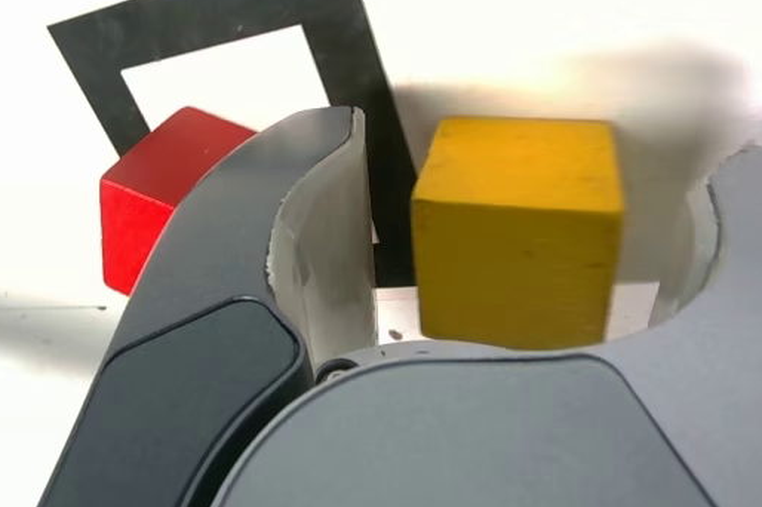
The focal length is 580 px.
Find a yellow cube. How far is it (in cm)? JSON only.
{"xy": [521, 230], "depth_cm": 11.2}
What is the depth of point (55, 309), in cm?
25.0
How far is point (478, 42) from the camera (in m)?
0.136
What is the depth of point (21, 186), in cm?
21.2
